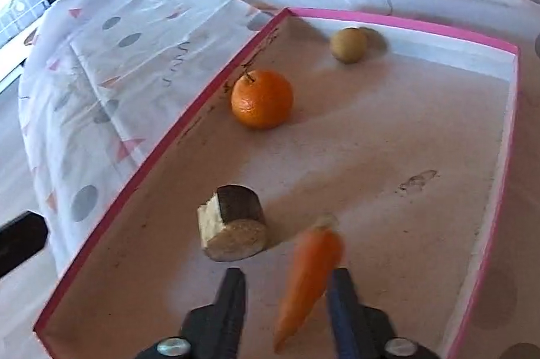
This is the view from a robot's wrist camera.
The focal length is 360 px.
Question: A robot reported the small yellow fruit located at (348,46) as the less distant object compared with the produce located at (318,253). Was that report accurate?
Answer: No.

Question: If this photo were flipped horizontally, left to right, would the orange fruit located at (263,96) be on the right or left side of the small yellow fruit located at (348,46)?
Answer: Right.

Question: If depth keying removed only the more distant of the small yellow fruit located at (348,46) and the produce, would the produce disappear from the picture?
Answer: No.

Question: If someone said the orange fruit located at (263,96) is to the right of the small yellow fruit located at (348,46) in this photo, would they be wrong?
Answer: Yes.

